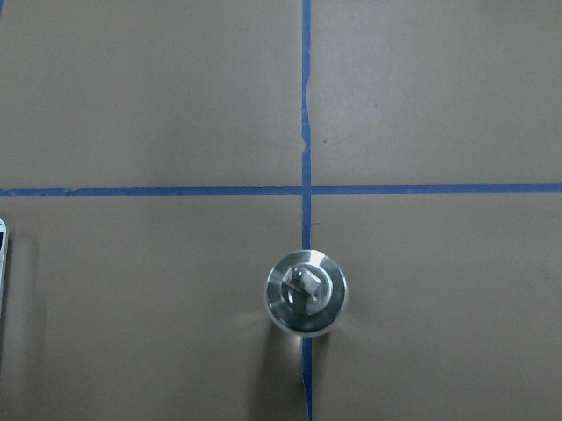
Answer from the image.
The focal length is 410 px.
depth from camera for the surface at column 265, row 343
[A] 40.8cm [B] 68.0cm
[A] 40.8cm
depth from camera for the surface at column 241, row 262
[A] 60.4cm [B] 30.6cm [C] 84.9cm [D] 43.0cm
[D] 43.0cm
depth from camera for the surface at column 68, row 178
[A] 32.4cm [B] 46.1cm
[B] 46.1cm
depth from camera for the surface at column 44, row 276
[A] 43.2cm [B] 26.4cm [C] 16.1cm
[A] 43.2cm
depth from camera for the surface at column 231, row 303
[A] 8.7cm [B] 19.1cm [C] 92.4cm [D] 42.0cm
[D] 42.0cm
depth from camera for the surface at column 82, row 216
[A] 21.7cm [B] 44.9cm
[B] 44.9cm
